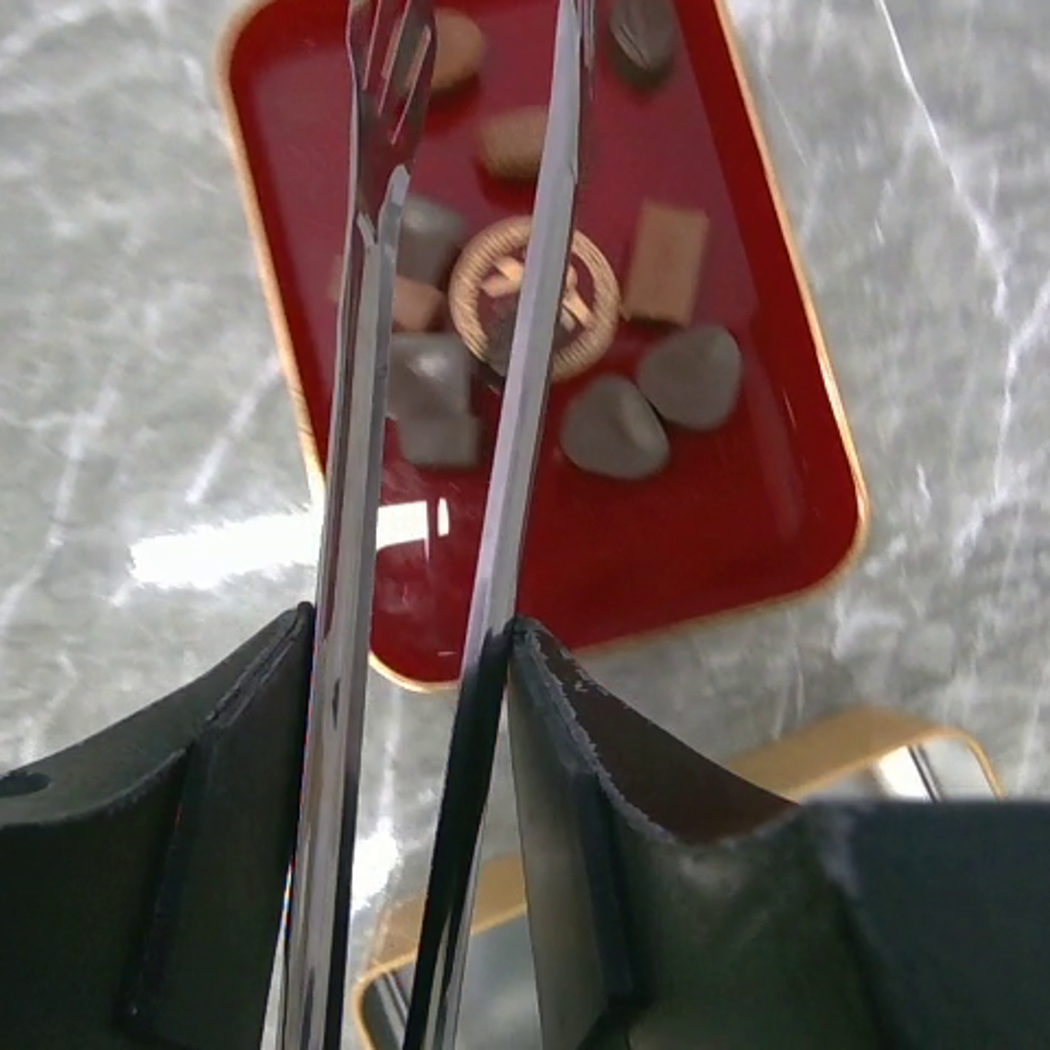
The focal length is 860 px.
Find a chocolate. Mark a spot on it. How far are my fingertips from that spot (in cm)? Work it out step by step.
Where the fingertips would meet: pixel (411, 632), depth ≈ 14.9 cm
Chocolate: pixel (690, 372), depth ≈ 27.0 cm
Ahead = object depth - fingertip depth = 27.0 - 14.9 = 12.1 cm
Right of the fingertips ≈ 8.3 cm
Down from the fingertips ≈ -6.7 cm
Distance = sqrt(ahead^2 + right^2 + down^2) = sqrt(12.1^2 + 8.3^2 + (-6.7)^2) = 16.1 cm
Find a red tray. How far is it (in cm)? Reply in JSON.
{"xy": [751, 515], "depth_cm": 28.6}
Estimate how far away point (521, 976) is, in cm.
28.2
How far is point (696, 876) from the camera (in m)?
0.045
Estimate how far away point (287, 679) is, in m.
0.122
